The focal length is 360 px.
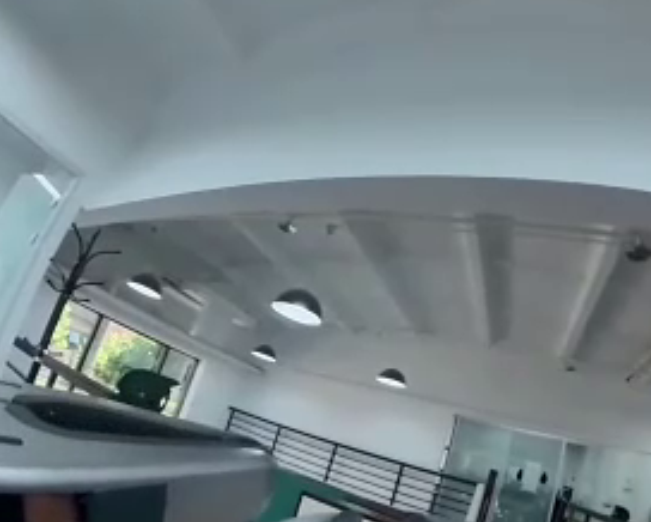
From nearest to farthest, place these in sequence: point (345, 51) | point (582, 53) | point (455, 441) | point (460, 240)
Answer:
point (582, 53) → point (345, 51) → point (460, 240) → point (455, 441)

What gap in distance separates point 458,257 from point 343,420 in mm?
4335

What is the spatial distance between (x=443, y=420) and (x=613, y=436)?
10.261ft

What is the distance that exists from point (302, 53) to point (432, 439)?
20.713ft

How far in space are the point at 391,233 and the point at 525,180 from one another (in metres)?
3.436

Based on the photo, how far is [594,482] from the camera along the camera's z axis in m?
4.352

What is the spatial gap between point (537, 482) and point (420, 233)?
16.319ft

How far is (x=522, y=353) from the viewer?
585.2cm

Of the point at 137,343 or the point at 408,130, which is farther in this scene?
the point at 137,343

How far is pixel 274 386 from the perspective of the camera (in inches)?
306.38

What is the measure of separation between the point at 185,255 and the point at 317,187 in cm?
572.4

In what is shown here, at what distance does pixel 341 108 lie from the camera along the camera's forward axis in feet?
6.416

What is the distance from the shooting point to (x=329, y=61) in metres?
2.362

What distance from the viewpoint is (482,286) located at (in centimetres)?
471.4

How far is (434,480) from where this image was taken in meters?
5.664

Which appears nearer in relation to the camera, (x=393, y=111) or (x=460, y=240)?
(x=393, y=111)

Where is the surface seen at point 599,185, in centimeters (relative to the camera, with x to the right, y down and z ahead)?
(92.2, -30.1, 104.2)

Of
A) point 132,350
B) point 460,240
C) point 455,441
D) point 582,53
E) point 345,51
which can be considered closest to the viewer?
point 582,53

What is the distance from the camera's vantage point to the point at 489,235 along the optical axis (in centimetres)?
391.1

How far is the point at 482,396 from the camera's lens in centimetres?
582.7

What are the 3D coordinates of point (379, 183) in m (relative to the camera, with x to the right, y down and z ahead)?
(0.223, -0.334, 1.531)

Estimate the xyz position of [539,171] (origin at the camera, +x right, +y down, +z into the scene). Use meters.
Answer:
(0.758, -0.354, 1.176)
